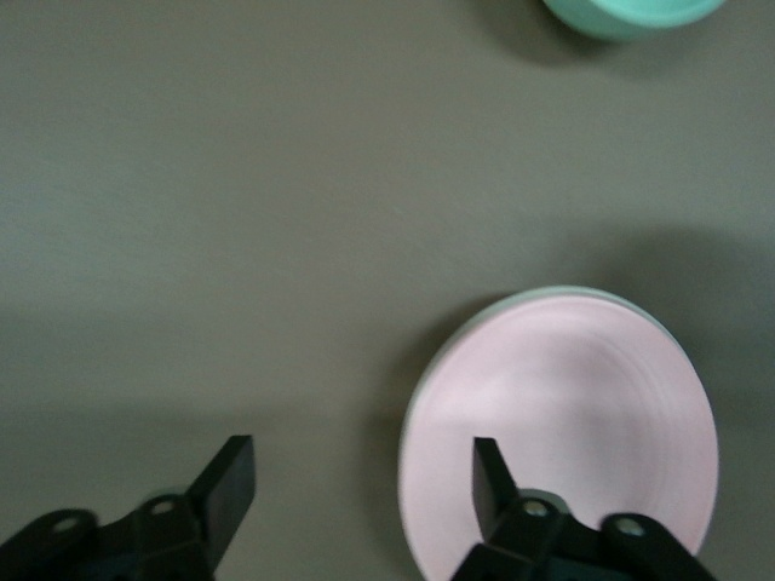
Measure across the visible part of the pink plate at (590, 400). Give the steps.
Actual size ~ 17.8 cm
Edges: (403, 444), (710, 410)
Size in the image = sqrt((710 - 403)**2 + (444 - 410)**2) = 309 px
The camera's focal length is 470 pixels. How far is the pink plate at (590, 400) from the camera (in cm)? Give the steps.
Depth = focal length * actual size / size in the image = 470 * 17.8 / 309 = 27.1 cm
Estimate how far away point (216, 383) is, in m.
0.259
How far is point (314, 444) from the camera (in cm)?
26.8
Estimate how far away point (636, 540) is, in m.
0.097
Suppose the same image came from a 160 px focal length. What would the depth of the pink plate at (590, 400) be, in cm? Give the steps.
Depth = focal length * actual size / size in the image = 160 * 17.8 / 309 = 9.2 cm
